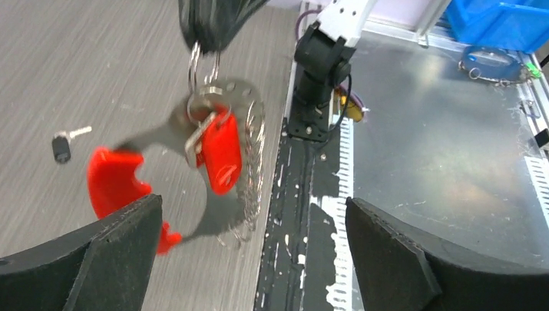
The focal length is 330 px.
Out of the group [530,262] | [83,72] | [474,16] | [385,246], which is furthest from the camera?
[474,16]

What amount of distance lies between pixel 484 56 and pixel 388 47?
0.768ft

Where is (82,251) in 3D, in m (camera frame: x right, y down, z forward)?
(-0.049, 0.024, 0.081)

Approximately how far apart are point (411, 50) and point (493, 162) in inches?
12.02

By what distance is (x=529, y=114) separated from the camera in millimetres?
716

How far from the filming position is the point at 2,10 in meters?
0.618

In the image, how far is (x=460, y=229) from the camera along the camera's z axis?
53.0cm

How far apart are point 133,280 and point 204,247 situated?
344mm

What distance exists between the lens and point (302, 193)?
51.6cm

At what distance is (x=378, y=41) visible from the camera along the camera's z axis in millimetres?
767

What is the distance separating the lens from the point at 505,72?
77.6cm

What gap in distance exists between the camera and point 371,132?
2.000 ft

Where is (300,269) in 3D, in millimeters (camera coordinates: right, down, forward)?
(35, 155, 451)

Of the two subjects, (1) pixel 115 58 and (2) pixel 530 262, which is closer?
(2) pixel 530 262

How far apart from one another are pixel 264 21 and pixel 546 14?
24.20 inches

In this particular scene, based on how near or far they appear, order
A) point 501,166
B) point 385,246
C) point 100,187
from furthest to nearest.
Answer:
point 501,166
point 100,187
point 385,246

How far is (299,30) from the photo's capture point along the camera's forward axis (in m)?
0.737

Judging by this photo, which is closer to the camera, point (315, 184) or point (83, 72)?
point (315, 184)

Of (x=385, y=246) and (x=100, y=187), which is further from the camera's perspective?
(x=100, y=187)

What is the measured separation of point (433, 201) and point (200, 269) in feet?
1.257

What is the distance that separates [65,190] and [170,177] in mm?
145

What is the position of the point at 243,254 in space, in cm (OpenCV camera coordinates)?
(-4.3, 13.5, 44.8)

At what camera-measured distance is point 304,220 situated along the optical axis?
492 millimetres
